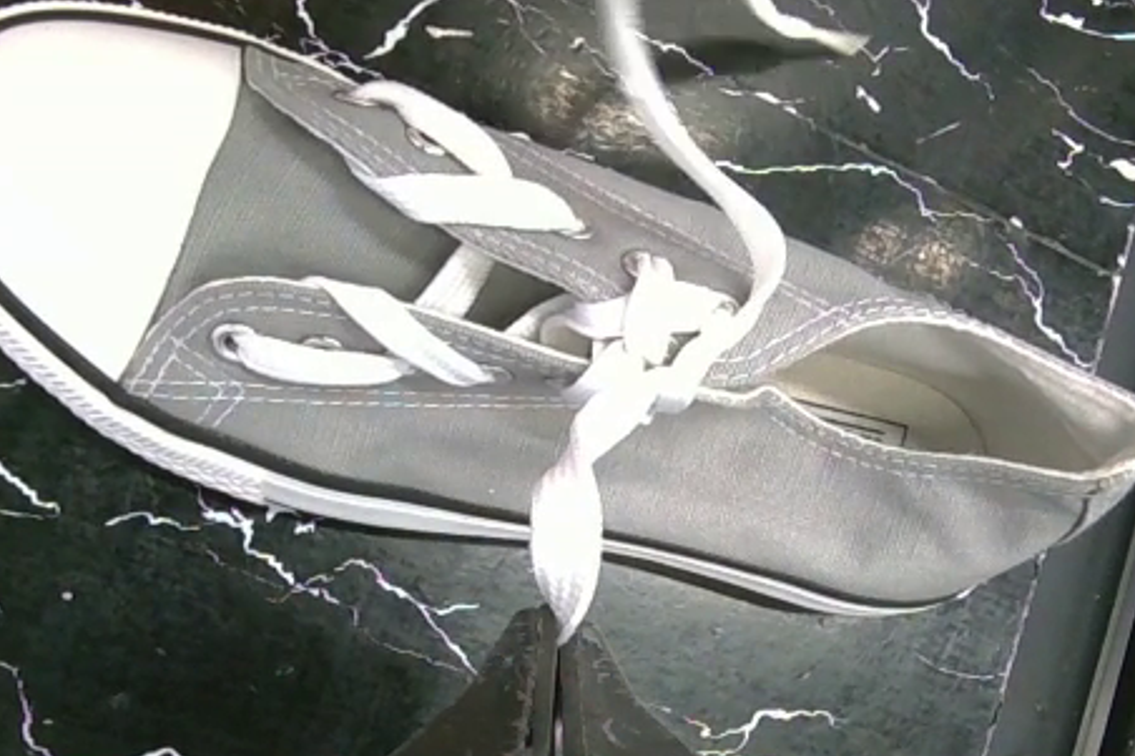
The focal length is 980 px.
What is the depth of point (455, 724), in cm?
10.0
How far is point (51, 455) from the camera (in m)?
0.216
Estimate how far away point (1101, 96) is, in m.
0.284
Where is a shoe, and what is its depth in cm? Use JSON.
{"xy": [337, 300], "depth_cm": 17.8}
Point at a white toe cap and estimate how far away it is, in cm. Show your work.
Pixel: (76, 136)
Endpoints: (12, 292), (118, 21)
Size in the image = √((118 − 12)² + (292 − 21)²) = 291 px
Real size ≈ 5.6 cm
Distance from the camera = focal length × real size / size in the image = 980 × 5.6 / 291 = 18.9 cm
